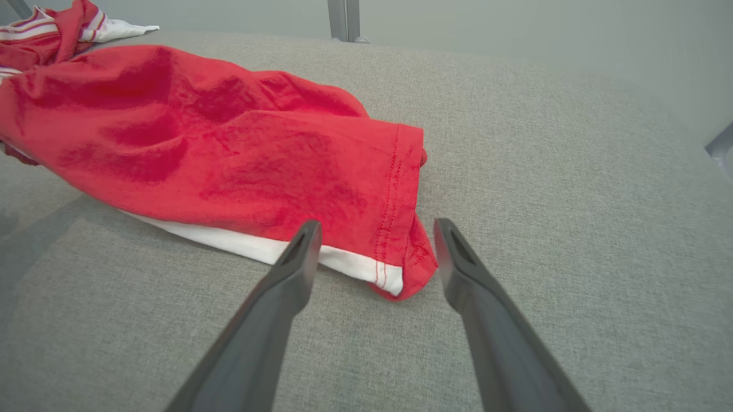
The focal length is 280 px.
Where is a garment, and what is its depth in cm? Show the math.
Pixel: (200, 148)
Edge pixels: (186, 238), (245, 69)
Span in pixels = sqrt((245 - 186)^2 + (238 - 69)^2) = 179 px
Actual span: about 12.6 cm
Depth = focal length * actual span / span in pixels = 280 * 12.6 / 179 = 19.7 cm
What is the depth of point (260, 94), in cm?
20.0
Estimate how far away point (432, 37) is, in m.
0.654
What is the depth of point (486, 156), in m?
0.247
